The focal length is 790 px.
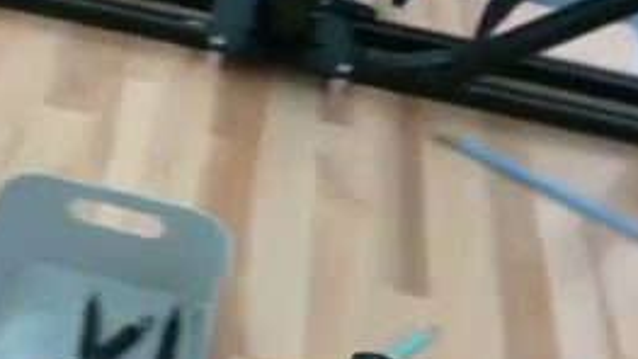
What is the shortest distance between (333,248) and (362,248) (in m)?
0.022

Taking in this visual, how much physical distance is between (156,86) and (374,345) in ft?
0.900

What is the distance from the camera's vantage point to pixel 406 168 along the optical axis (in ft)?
2.143

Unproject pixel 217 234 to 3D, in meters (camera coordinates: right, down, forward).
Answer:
(-0.059, 0.031, 0.453)

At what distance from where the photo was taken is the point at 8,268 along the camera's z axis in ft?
1.510

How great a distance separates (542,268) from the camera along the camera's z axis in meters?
0.621

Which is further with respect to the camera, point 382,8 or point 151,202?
point 382,8

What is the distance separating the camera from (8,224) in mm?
441

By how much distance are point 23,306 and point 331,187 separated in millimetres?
256

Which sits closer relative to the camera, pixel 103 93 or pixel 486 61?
pixel 103 93

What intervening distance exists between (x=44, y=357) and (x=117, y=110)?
231 millimetres

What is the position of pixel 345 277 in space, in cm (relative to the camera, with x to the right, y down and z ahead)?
(1.7, 6.9, 56.0)

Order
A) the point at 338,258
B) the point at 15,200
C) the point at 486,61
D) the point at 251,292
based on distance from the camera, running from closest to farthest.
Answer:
the point at 15,200 → the point at 251,292 → the point at 338,258 → the point at 486,61

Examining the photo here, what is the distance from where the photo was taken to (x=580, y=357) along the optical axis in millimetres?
572

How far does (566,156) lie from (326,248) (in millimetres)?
254

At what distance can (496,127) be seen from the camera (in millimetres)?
719

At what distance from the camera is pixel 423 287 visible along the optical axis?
57.4 cm

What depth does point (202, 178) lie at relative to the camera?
58.4 centimetres

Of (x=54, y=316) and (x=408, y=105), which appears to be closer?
(x=54, y=316)

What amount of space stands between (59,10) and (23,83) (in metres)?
0.093

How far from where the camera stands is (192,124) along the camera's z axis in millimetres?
620

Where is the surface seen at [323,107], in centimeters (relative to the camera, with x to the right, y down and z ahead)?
(0.1, -5.8, 67.7)

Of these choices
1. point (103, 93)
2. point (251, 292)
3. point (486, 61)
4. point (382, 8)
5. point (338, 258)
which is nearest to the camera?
point (251, 292)
